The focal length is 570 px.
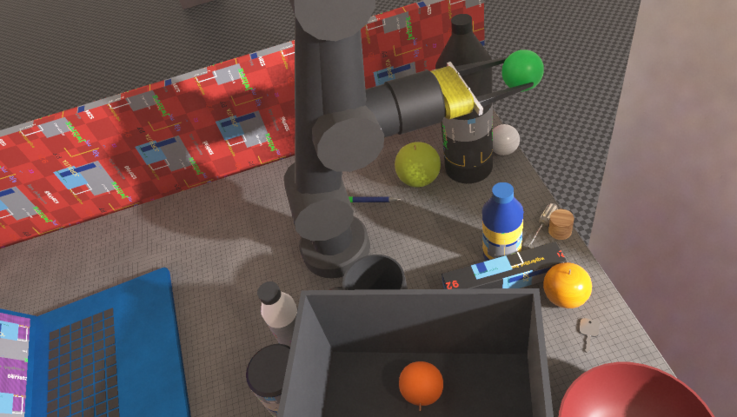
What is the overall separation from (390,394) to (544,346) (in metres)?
0.260

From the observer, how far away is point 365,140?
73.5 centimetres

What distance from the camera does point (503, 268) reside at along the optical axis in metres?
0.861

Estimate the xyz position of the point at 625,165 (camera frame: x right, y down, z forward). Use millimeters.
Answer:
(630, -106, 1388)

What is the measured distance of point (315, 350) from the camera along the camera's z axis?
771 mm

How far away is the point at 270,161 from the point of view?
1182mm

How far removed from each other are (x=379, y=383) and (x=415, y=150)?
0.406m

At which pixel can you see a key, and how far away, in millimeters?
(588, 330), 815 millimeters

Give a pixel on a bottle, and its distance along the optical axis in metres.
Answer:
(501, 222), 0.824 metres

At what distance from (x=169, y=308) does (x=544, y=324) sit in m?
0.606

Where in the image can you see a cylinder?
(561,224)

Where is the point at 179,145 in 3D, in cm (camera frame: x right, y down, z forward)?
(-36.5, -12.2, 109.3)

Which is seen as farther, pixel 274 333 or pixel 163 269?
pixel 163 269

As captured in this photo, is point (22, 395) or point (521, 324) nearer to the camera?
point (521, 324)

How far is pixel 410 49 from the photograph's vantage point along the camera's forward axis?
1.076 m

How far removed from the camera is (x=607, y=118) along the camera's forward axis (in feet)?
7.291

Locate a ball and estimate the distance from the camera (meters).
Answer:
(522, 69), 0.781 meters

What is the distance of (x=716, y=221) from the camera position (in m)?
1.115

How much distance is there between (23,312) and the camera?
101.8cm

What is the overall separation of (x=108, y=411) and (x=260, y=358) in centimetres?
28.6
